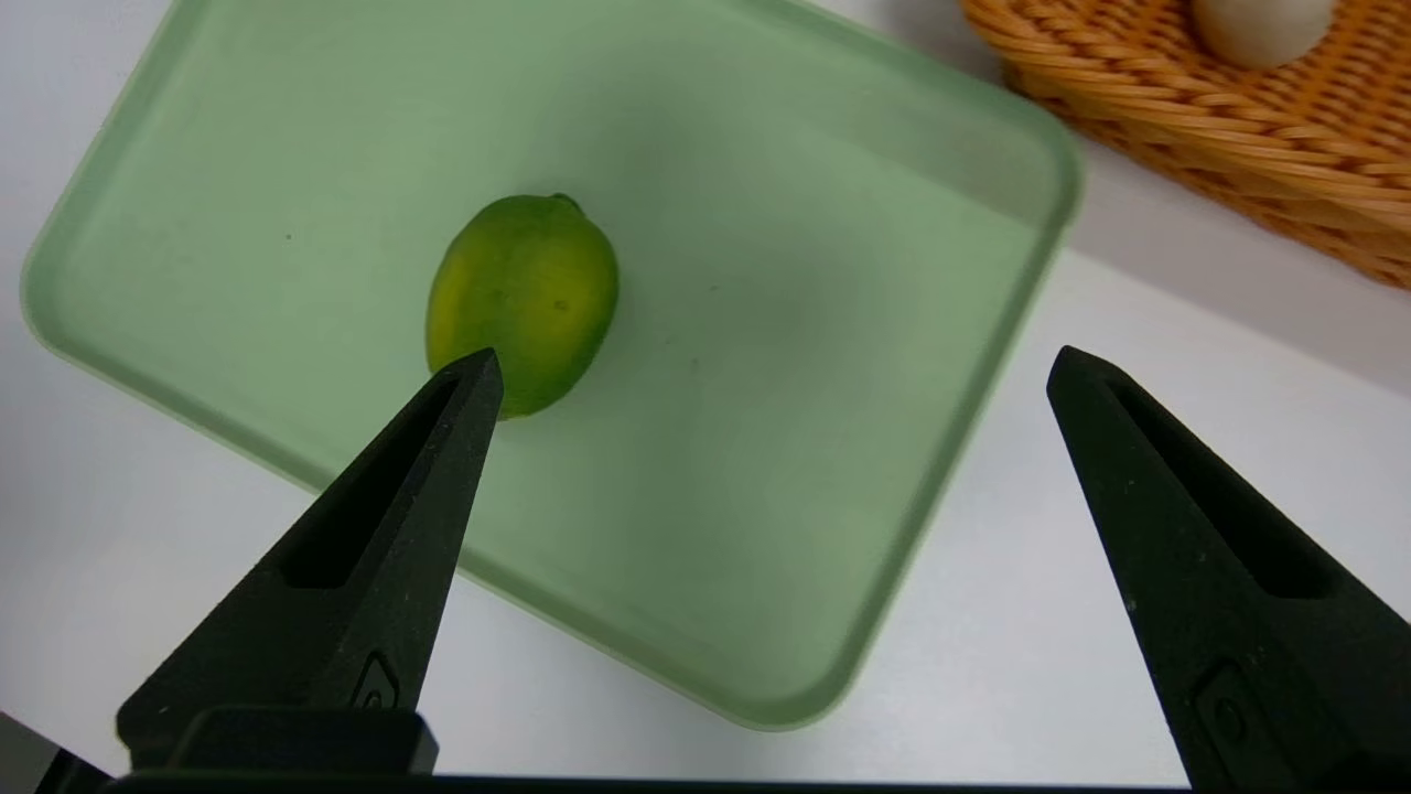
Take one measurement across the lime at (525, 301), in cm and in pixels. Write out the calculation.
Actual size: about 6.1 cm
Endpoints: (448, 248), (596, 350)
Size in the image = sqrt((596 - 448)^2 + (350 - 248)^2) = 180 px
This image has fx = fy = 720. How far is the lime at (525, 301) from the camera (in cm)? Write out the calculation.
Depth = focal length * actual size / size in the image = 720 * 6.1 / 180 = 24.4 cm
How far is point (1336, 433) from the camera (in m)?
0.281
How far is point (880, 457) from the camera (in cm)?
28.6
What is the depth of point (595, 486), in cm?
29.0
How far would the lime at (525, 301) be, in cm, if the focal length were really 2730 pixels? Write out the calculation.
Depth = focal length * actual size / size in the image = 2730 * 6.1 / 180 = 92.5 cm
